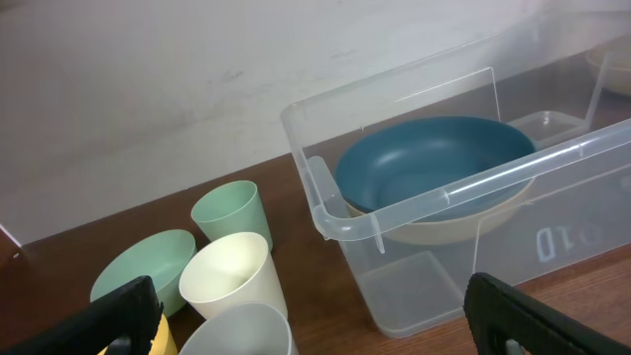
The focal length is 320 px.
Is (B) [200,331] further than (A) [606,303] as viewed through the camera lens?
No

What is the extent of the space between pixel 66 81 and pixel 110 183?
0.620 ft

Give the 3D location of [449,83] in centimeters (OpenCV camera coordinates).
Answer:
(17.8, -12.4, 42.4)

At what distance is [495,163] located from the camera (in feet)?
1.191

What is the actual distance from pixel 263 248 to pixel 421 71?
0.981 feet

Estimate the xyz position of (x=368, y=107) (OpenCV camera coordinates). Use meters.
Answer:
(0.069, -0.091, 0.420)

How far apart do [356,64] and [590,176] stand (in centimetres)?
43.7

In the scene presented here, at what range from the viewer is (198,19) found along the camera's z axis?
0.518m

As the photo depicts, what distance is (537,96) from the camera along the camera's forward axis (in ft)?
1.487

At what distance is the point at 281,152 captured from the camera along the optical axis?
2.064ft

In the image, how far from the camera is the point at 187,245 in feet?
1.320

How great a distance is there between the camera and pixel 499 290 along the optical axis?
0.263 feet

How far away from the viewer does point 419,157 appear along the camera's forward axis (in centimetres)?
42.1

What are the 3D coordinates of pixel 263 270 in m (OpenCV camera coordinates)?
(-0.040, 0.071, 0.247)

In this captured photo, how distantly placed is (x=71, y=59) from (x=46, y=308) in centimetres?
38.0

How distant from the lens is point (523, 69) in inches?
16.99

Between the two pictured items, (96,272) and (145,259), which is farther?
(96,272)

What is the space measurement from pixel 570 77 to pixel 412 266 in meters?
0.390

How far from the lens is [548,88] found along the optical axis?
17.57 inches

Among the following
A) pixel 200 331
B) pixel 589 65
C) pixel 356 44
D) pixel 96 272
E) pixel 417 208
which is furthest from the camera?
pixel 356 44

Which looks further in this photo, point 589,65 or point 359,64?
point 359,64

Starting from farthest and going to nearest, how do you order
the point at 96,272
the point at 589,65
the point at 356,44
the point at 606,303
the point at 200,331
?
the point at 356,44, the point at 96,272, the point at 589,65, the point at 606,303, the point at 200,331

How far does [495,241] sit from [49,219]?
2.472ft
